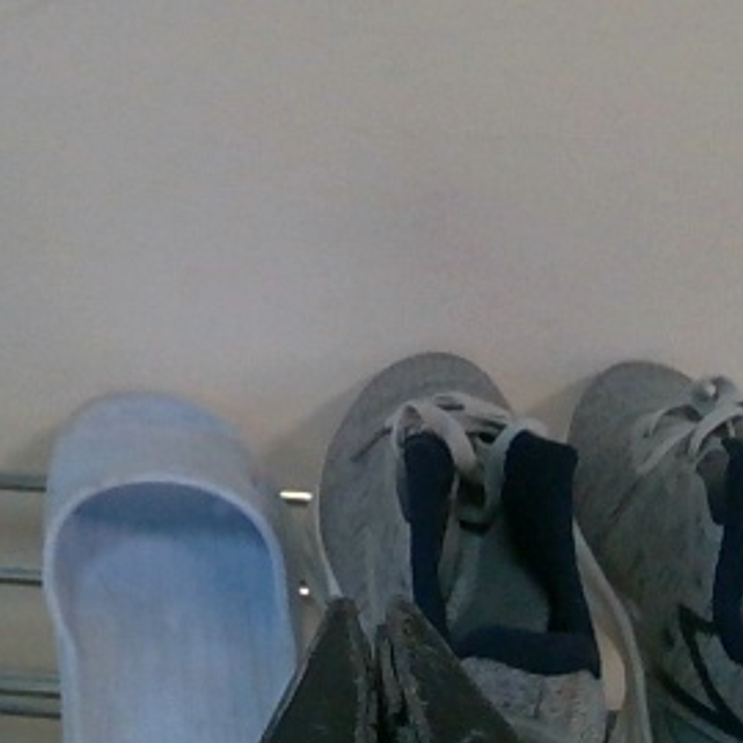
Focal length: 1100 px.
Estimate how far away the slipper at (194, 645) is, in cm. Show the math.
Actual span ≈ 8.5 cm
Edges: (59, 658), (292, 636)
Apparent span = √((292 - 59)² + (658 - 636)²) = 234 px
Depth = focal length × actual span / apparent span = 1100 × 8.5 / 234 = 40.0 cm
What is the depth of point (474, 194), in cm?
47.0
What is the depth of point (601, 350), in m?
0.509
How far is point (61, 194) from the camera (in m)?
0.478
